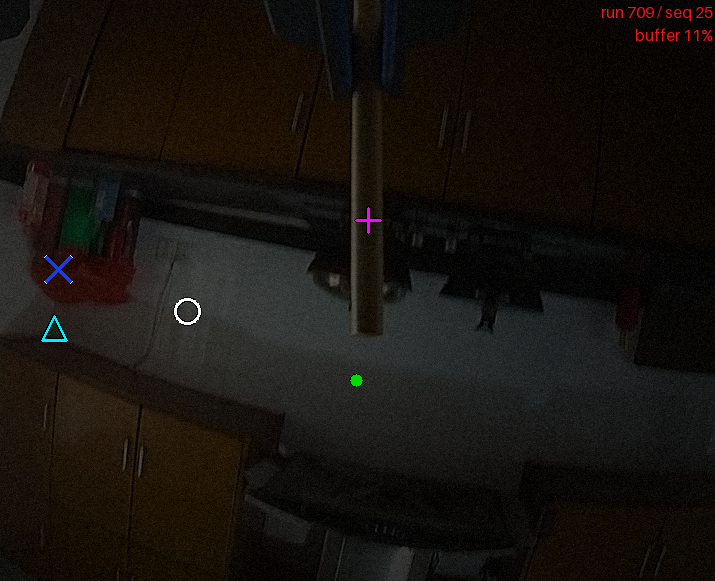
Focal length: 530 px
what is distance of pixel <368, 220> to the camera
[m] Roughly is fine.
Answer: 0.1 meters
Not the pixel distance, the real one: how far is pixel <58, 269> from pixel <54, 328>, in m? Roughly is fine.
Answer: 0.4 meters
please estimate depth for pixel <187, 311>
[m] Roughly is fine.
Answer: 2.0 meters
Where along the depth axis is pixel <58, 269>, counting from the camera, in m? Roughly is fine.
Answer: 1.8 meters
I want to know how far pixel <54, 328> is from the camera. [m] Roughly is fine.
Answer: 2.1 meters
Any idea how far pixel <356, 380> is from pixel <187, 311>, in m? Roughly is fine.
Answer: 0.7 meters
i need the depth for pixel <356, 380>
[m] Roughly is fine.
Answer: 1.9 meters
